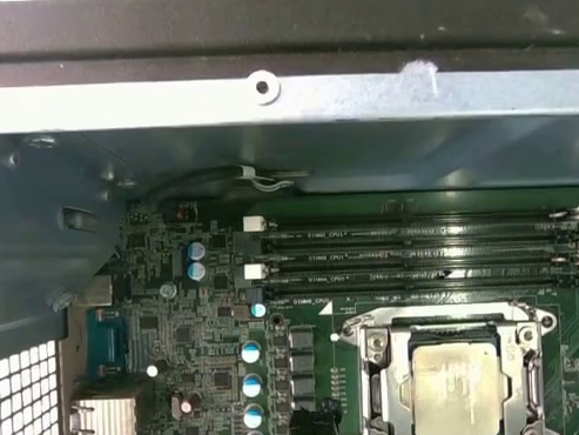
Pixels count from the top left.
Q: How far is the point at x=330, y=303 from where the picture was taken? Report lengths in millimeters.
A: Depth: 216 millimeters.
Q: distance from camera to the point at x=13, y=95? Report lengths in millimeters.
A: Roughly 67 millimeters from the viewpoint.
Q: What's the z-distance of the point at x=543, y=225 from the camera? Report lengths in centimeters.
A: Around 21.9 centimeters.
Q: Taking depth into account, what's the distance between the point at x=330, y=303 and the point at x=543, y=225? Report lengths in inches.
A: That's roughly 4.2 inches.
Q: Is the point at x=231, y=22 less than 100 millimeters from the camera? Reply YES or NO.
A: YES
